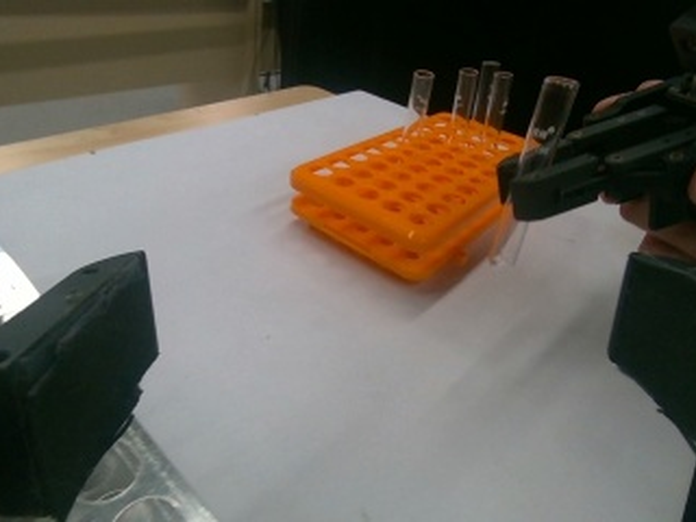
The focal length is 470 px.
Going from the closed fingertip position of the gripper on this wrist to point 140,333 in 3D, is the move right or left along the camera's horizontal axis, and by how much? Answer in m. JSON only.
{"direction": "left", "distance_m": 0.043}

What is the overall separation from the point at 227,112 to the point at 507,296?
1.461ft

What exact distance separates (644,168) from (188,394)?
0.244 meters

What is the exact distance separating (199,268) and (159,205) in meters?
0.090

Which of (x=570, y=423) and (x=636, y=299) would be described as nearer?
(x=636, y=299)

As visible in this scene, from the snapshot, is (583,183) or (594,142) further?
(594,142)

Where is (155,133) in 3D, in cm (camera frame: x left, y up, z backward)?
(22.1, 14.6, -53.4)

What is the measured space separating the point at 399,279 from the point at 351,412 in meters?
0.121

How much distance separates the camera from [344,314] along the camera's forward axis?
0.303 meters

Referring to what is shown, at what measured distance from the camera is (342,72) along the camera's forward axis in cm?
148.0

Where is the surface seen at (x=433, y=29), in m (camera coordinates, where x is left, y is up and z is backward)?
(-0.221, 0.597, -1.220)

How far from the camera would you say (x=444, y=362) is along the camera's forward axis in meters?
0.282

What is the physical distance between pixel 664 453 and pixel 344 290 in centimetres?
20.0

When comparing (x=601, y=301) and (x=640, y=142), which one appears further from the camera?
(x=601, y=301)

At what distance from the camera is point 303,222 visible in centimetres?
38.5

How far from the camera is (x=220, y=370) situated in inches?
9.95

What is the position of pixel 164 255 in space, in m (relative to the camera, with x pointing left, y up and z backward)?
(0.128, 0.004, -0.325)

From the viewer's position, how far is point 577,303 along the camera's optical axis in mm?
348

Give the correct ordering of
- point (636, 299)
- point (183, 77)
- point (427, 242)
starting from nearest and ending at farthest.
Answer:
point (636, 299), point (427, 242), point (183, 77)

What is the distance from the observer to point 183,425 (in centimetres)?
22.3

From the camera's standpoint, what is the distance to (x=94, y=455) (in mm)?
71

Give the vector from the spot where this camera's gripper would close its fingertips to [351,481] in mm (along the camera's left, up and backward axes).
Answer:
(5, -98, -102)

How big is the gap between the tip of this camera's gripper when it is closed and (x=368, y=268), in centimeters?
23.5

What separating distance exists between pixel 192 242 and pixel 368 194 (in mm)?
133

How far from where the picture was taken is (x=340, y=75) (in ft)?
4.867

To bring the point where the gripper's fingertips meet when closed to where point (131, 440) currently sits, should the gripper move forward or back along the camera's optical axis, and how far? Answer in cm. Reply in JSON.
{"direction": "forward", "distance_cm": 1.9}

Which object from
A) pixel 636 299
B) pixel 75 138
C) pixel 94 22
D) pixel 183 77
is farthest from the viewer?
pixel 183 77
